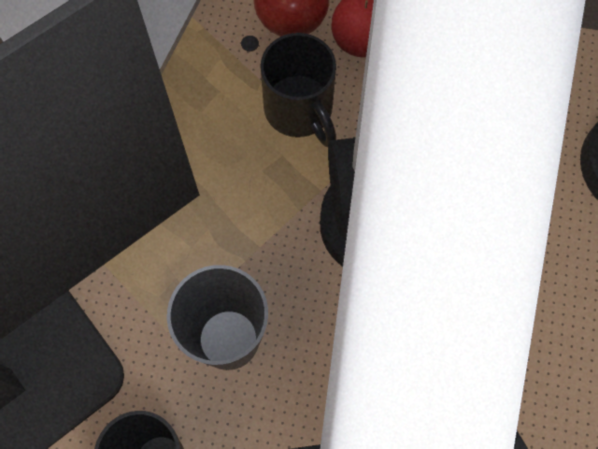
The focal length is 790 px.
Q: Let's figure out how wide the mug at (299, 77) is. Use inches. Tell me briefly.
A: In reality, the mug at (299, 77) is 3 inches wide.
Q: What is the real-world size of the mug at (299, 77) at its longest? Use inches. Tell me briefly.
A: The actual length of the mug at (299, 77) is close to 4 inches.
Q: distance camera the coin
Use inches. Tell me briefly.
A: The distance from the camera to the coin is 34 inches.
